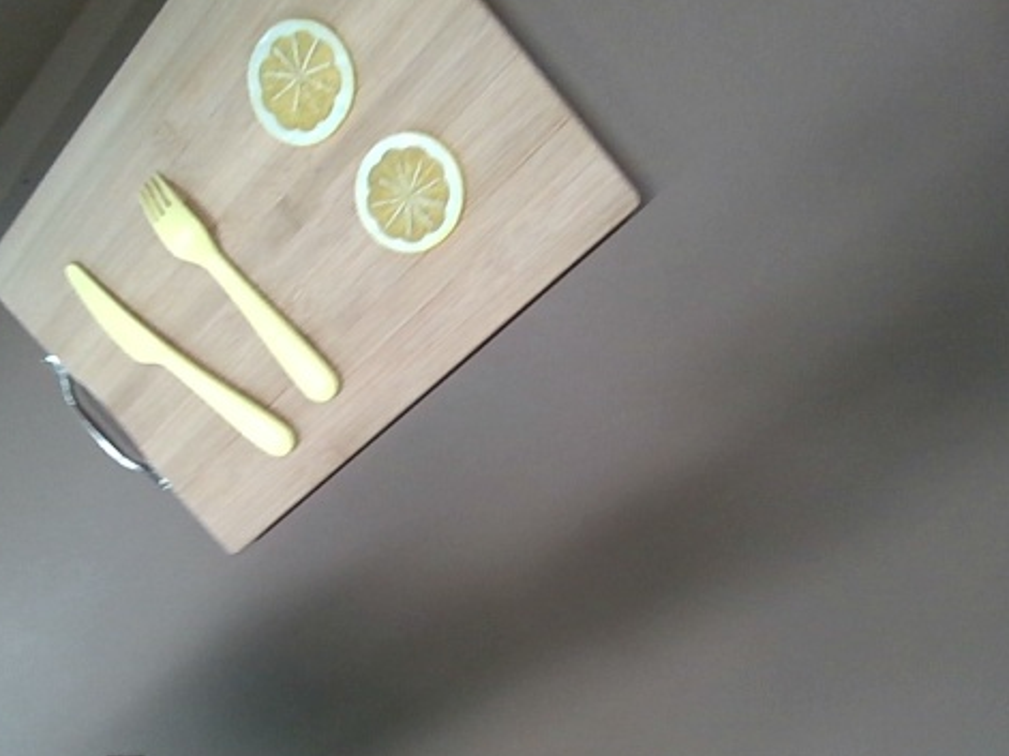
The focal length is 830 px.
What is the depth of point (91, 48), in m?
0.460
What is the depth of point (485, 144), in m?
0.415
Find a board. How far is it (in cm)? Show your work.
Location: (309, 238)
Opposite edges: (137, 42), (436, 384)
Size in pixels = sqrt((436 - 137)^2 + (384 - 42)^2) = 454 px
Physical size ≈ 24.4 cm
Distance = focal length * physical size / size in pixels = 830 * 24.4 / 454 = 44.6 cm
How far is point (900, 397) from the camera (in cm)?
41.5
